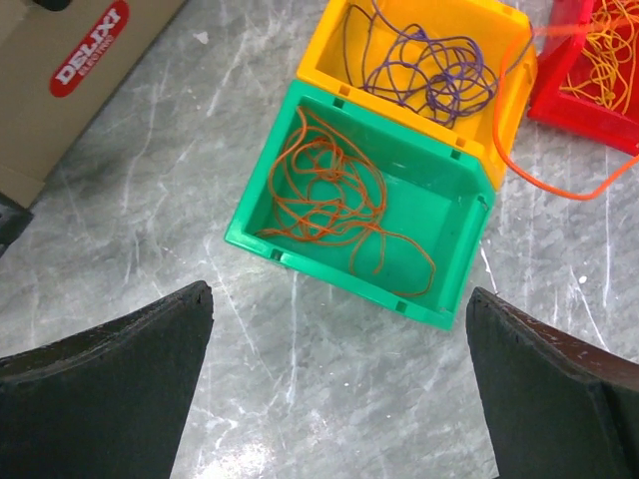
**Question:** Distance of the yellow plastic bin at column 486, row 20 from the gripper fingertips in metres? No need to be exact.
**Answer:** Approximately 0.28 m

